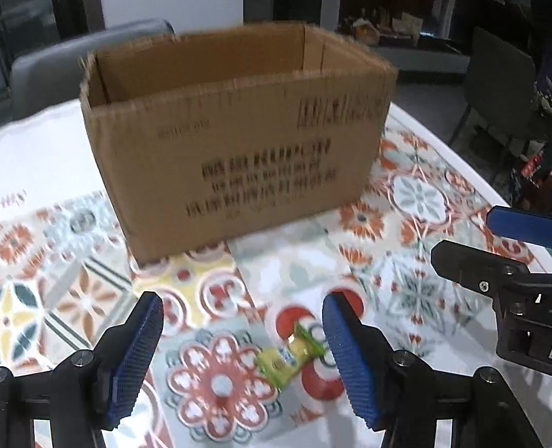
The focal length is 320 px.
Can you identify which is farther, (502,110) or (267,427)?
(502,110)

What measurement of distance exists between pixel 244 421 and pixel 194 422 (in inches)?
1.33

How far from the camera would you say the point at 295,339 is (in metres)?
0.22

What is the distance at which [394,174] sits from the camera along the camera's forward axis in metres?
0.37

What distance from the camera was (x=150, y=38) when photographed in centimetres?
51.2

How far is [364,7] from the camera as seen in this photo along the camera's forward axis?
81.46 inches

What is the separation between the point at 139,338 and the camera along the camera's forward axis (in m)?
0.09

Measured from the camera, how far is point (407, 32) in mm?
2111

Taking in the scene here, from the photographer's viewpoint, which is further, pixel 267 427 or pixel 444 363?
pixel 444 363

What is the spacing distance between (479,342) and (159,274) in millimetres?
298

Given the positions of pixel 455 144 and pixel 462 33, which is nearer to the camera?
pixel 455 144

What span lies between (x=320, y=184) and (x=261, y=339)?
141mm

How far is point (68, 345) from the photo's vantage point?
20.0 cm

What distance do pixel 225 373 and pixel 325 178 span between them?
0.590 feet

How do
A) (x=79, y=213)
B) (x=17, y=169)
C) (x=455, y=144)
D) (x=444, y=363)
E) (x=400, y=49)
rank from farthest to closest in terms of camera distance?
(x=400, y=49) → (x=455, y=144) → (x=17, y=169) → (x=79, y=213) → (x=444, y=363)

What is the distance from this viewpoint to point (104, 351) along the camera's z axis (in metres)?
0.08

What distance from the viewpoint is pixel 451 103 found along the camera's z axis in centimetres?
229.2

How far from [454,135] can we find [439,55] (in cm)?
132.8

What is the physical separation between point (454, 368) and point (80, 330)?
313 mm

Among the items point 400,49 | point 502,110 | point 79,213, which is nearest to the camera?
point 79,213

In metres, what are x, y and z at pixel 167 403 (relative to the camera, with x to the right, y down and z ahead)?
(-0.073, 0.128, 0.186)

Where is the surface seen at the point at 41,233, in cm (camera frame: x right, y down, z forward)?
(-25.2, 1.2, 27.1)

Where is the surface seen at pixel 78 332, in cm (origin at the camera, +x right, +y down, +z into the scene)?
(-15.9, 9.1, 21.0)
